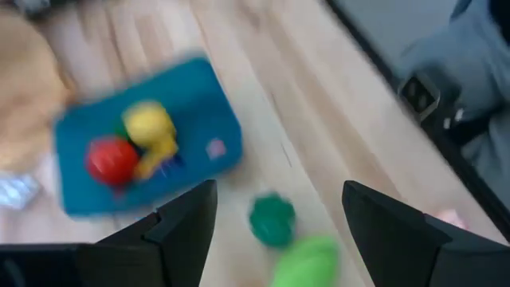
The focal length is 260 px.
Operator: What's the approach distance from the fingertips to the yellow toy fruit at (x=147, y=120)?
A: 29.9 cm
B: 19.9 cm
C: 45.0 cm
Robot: B: 19.9 cm
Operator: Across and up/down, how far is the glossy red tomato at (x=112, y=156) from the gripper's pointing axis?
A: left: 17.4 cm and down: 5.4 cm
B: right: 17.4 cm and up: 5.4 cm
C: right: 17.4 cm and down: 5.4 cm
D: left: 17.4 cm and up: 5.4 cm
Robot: A: left: 17.4 cm and down: 5.4 cm
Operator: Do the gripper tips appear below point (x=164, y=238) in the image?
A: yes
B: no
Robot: B: no
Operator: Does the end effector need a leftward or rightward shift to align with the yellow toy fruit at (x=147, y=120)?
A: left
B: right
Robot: A: left
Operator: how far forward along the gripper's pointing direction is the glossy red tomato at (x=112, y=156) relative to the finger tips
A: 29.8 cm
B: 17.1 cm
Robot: B: 17.1 cm
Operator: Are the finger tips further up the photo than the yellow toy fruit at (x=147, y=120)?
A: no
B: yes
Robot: A: no
